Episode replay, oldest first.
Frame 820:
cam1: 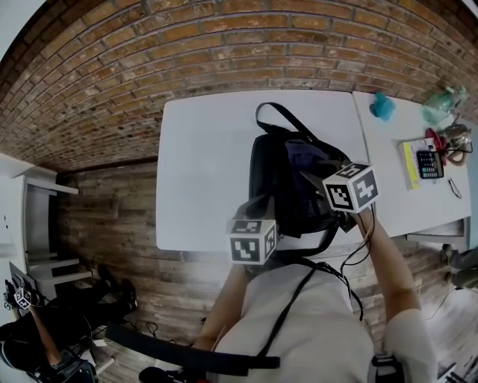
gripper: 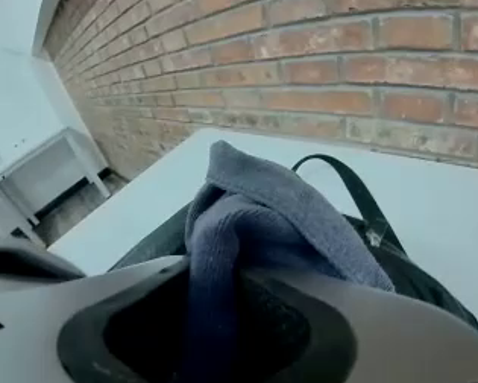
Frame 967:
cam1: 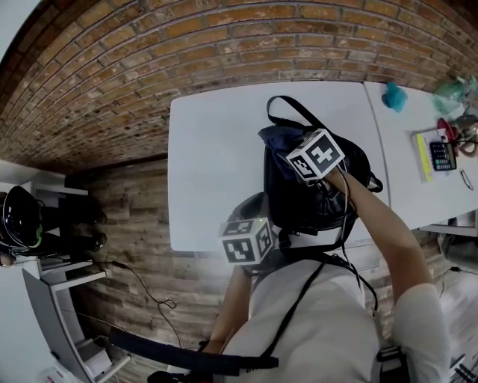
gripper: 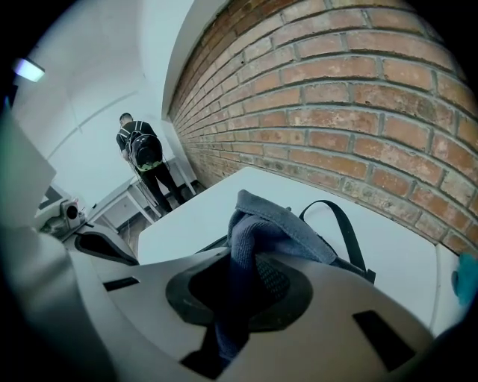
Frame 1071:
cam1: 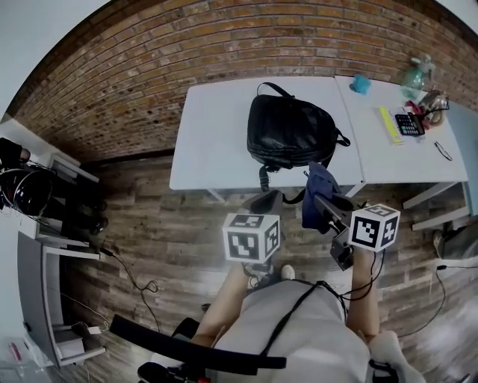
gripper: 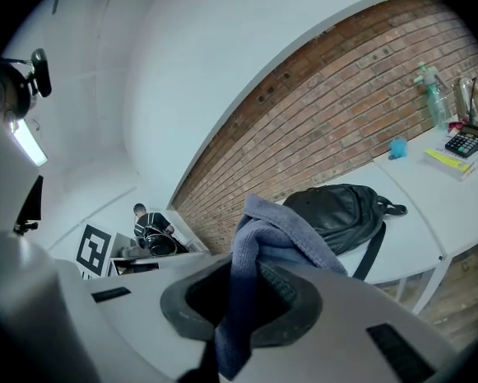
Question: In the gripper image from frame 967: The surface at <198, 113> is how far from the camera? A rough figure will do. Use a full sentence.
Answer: The surface at <198, 113> lies at roughly 701 mm from the camera.

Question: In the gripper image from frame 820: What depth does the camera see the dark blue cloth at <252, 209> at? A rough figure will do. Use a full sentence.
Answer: The depth of the dark blue cloth at <252, 209> is 106 mm.

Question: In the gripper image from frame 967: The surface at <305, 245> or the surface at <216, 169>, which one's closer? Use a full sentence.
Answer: Of the surface at <216, 169> and the surface at <305, 245>, the shallower in depth is the surface at <305, 245>.

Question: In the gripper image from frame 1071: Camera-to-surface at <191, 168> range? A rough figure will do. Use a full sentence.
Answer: Seen from the camera, the surface at <191, 168> lies at a depth of 1321 mm.

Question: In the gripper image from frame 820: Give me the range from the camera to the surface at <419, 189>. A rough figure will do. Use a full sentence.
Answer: The depth of the surface at <419, 189> is 331 mm.

